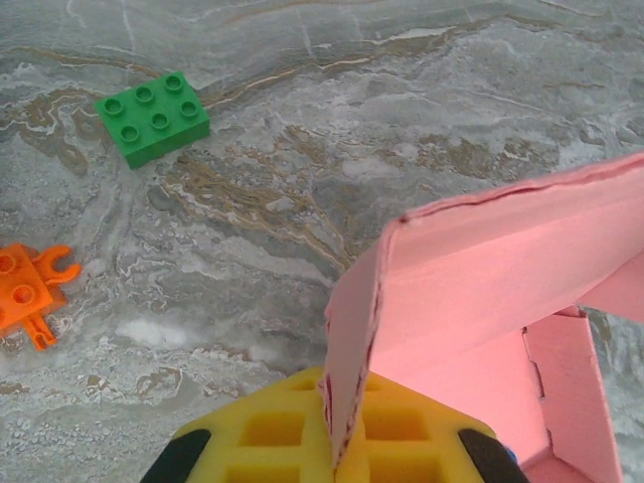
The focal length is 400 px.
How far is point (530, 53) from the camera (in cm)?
31.1
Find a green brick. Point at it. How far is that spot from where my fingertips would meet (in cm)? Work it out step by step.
Where the fingertips would meet: pixel (332, 390), depth ≈ 9.3 cm
Green brick: pixel (155, 118), depth ≈ 20.1 cm
Forward = object depth - fingertip depth = 20.1 - 9.3 = 10.8 cm
Right of the fingertips ≈ -8.9 cm
Down from the fingertips ≈ -9.8 cm
Total distance = sqrt(forward^2 + right^2 + down^2) = sqrt(10.8^2 + (-8.9)^2 + (-9.8)^2) = 17.1 cm
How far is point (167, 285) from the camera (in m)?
0.207
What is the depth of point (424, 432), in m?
0.065
